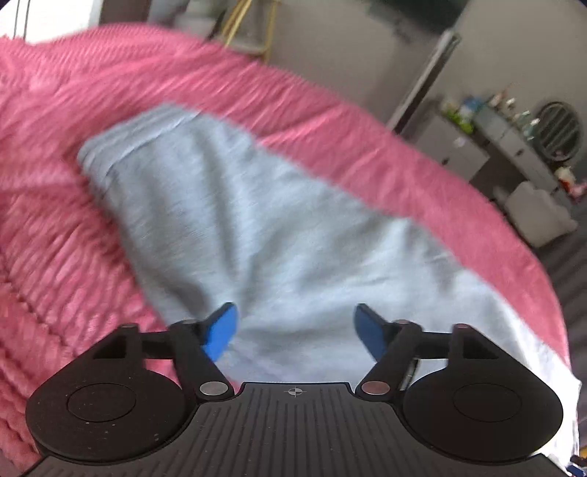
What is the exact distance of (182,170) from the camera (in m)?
0.21

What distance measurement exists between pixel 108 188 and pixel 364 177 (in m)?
0.34

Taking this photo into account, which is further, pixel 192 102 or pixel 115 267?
pixel 192 102

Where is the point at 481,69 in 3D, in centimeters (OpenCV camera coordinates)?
(113.6, -103.9, 110.3)

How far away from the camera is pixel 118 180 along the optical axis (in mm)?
169

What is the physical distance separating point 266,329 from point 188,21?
2007 mm

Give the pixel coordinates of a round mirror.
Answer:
(560, 132)

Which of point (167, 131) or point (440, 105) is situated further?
point (440, 105)

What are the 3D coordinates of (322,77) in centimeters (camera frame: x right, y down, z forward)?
(18.8, -112.0, 162.1)

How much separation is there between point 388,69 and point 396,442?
1.88 meters

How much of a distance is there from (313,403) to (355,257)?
0.21 metres

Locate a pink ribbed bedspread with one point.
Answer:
[55, 257]

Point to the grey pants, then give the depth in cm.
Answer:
[257,228], 22.7 cm

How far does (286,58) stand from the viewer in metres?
1.60

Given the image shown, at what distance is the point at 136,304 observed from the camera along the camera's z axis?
0.539 feet

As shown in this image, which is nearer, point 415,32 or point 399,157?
point 399,157

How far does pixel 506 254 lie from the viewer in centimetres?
46.3

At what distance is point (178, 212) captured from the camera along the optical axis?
0.19 metres

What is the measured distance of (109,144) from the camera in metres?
0.18

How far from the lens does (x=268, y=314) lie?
18.4cm
